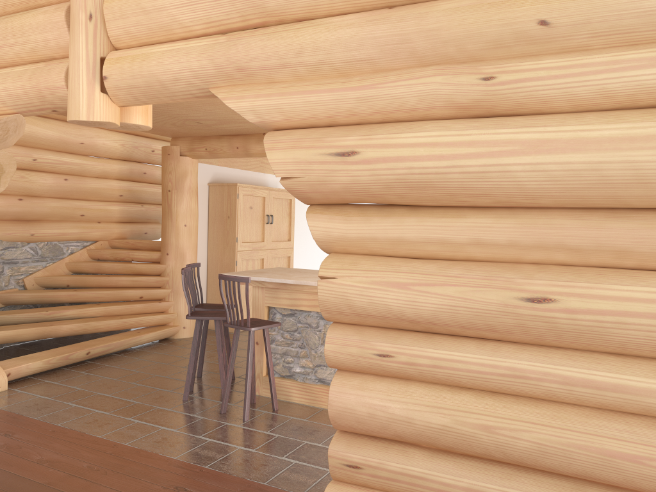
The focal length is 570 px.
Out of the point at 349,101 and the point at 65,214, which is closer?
the point at 349,101

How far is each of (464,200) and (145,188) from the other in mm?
7497

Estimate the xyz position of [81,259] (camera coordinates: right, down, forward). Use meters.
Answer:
(-3.79, 0.21, 8.73)

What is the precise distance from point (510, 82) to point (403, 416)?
2012mm

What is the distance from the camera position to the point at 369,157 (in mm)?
3427

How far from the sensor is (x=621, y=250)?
9.68ft

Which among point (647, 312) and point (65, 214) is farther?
point (65, 214)

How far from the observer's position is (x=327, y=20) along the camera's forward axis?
12.1 ft

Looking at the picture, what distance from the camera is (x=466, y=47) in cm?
324

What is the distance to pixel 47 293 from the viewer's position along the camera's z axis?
7.74 m

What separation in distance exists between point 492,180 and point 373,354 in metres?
1.26

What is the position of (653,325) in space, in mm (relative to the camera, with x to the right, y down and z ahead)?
(1592, 387, 2782)

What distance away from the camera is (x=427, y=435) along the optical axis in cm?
335

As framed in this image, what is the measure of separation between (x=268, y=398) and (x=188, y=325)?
128 inches

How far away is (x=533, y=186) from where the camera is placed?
120 inches

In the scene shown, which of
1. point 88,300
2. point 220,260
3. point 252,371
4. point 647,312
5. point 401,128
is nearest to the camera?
point 647,312

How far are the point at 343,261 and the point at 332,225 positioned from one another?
25cm

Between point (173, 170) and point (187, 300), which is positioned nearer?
point (187, 300)

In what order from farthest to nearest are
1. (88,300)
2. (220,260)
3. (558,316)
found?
(220,260)
(88,300)
(558,316)

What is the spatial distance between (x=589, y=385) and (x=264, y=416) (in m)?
3.18

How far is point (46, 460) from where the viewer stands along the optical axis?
166 inches

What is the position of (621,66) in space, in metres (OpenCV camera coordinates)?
(1.48, -0.91, 2.88)

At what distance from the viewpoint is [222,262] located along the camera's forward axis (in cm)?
924
